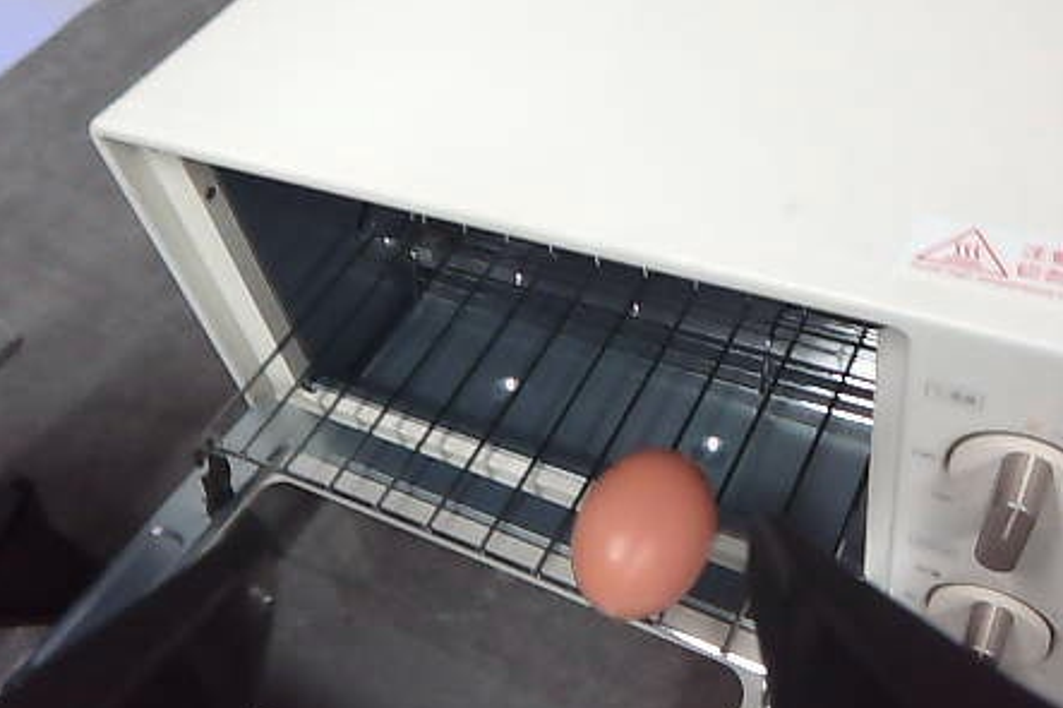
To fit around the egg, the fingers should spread 4.6 cm.
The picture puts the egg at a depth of 33.8 cm.
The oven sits 34.5 cm from the camera.
